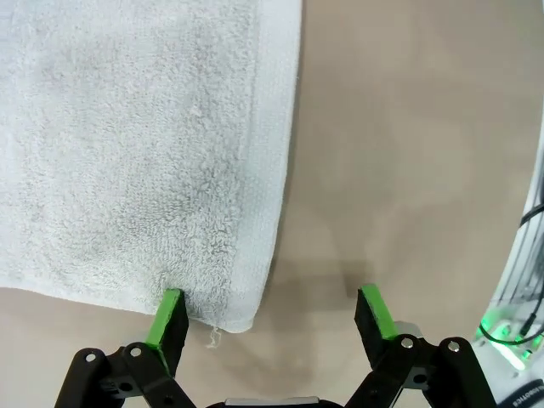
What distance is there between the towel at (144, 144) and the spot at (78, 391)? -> 0.098 meters
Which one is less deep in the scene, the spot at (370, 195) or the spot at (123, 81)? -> the spot at (123, 81)
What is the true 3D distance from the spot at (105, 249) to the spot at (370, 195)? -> 0.127 meters
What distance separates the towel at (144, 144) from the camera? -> 0.120 meters
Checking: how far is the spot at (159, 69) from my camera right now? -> 0.110 meters
